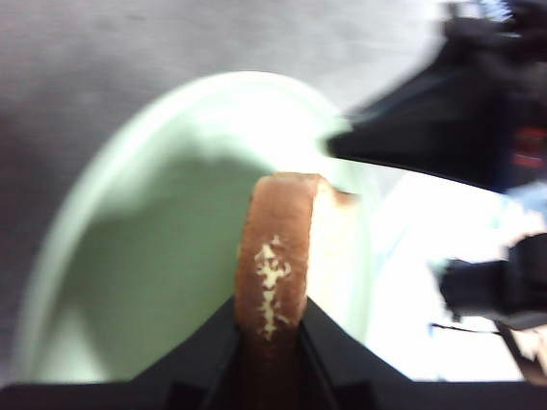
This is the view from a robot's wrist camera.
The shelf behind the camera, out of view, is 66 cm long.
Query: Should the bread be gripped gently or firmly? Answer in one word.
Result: Gently
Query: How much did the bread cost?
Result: I can't tell the price of the bread from a photo.
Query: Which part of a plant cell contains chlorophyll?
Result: The chloroplasts
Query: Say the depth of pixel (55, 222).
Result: About 10 inches.
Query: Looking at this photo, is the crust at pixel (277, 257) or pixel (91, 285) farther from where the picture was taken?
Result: Pixel (91, 285).
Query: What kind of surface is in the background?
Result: It is a grey surface, blurred in the photo.
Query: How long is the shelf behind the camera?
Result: 66 cm
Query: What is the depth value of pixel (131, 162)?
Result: About 8 inches.
